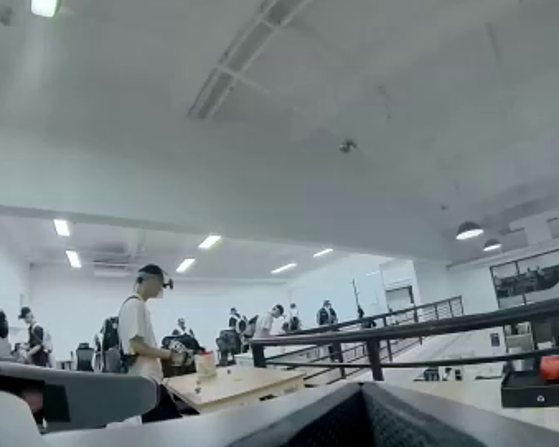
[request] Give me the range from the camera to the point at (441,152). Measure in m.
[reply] 3.53
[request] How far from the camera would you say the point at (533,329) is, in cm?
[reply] 421
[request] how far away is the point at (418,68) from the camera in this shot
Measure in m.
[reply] 2.46
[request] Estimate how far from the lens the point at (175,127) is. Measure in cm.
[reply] 287
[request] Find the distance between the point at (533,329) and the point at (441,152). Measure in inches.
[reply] 243
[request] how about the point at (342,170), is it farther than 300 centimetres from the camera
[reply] yes
